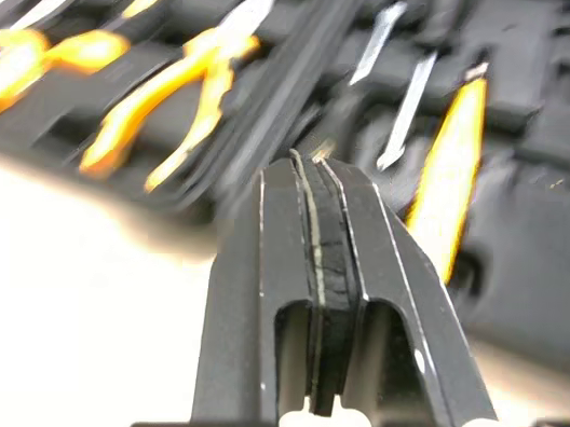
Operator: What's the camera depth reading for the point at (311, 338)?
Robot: The camera is separated from the point at (311, 338) by 5.9 centimeters.
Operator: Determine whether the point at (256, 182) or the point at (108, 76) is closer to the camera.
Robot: The nearer to the camera, of the point at (256, 182) and the point at (108, 76), is the point at (256, 182).
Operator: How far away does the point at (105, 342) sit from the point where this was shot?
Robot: Looking through the camera, the point at (105, 342) is about 18.0 centimeters away.
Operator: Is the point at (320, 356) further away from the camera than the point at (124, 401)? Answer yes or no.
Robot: No
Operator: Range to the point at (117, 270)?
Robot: The scene depth at the point at (117, 270) is 19.6 centimeters.
